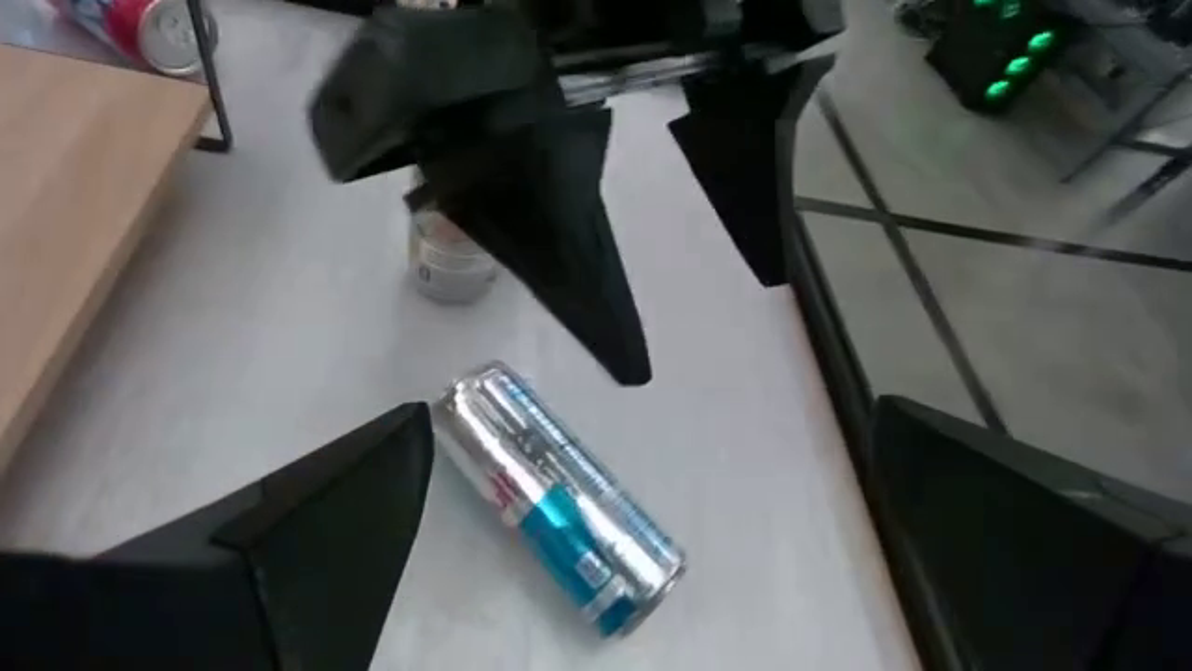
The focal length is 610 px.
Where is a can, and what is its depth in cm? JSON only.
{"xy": [602, 547], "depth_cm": 26.4}
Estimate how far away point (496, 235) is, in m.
0.172
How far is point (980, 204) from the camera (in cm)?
245.7
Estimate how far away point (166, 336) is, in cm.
31.7
